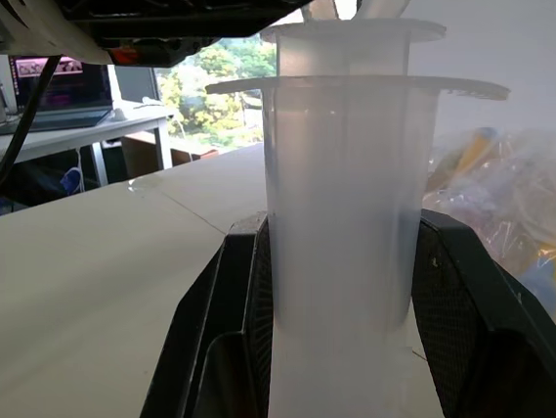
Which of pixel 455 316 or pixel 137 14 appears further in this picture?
pixel 137 14

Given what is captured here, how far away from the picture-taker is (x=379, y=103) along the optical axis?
69 mm

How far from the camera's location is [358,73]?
0.236 ft

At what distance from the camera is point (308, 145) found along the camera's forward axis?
74mm

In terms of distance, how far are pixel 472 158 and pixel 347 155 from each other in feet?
1.24

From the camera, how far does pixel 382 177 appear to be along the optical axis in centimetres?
7.4

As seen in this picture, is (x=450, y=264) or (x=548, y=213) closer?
(x=450, y=264)

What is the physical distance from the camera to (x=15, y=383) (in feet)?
0.90

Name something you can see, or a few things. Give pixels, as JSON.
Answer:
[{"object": "large clear plastic syringe", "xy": [346, 207]}]

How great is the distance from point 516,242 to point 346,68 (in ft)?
1.02

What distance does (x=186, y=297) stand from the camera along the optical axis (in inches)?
2.70

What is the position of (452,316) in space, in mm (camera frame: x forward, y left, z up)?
(67, -31, -19)

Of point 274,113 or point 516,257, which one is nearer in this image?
point 274,113

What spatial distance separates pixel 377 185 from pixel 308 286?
0.087 ft

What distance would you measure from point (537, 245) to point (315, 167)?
0.32 metres

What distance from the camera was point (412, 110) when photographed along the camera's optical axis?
0.07 m

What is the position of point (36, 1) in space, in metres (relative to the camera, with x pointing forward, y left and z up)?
(0.109, 0.069, 0.059)

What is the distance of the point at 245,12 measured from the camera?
0.257 feet
